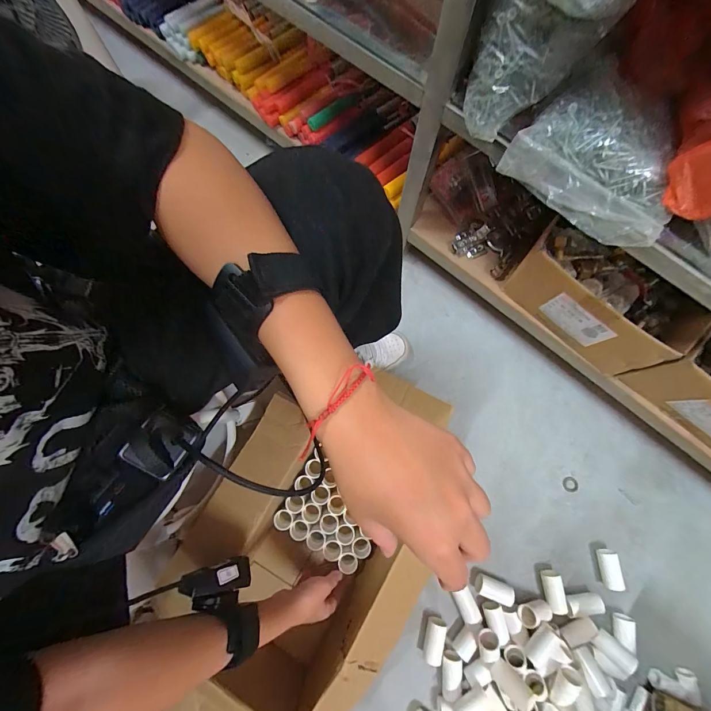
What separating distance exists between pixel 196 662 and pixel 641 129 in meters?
0.617

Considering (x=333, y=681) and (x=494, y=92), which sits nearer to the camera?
(x=494, y=92)

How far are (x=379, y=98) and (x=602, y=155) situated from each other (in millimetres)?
421

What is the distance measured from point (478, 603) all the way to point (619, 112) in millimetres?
667

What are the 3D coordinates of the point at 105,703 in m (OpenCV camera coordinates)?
(-0.175, 0.243, 0.234)

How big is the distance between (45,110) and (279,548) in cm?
59.4

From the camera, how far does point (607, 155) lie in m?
0.306

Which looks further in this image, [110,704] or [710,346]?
[710,346]

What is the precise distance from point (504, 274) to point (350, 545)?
501 mm

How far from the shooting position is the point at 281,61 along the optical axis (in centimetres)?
60.2

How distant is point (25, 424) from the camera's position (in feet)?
0.614

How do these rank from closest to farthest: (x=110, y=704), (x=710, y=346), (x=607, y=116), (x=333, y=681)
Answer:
(x=110, y=704) < (x=607, y=116) < (x=333, y=681) < (x=710, y=346)

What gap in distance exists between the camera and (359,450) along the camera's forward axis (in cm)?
16.9

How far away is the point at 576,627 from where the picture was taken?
52.9cm

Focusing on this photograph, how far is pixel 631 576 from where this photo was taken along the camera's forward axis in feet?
1.825

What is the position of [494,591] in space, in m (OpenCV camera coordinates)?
(0.222, 0.375, 0.533)

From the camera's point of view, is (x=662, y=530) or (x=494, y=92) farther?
(x=662, y=530)

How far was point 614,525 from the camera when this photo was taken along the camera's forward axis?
0.575 m

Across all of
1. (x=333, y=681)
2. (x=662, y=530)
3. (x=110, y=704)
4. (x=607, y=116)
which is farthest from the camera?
(x=662, y=530)

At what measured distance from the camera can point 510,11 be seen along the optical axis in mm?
273

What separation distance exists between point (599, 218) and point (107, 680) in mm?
567

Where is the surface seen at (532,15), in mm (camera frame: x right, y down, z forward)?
(141, -271, 268)

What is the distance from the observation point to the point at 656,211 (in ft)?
1.055
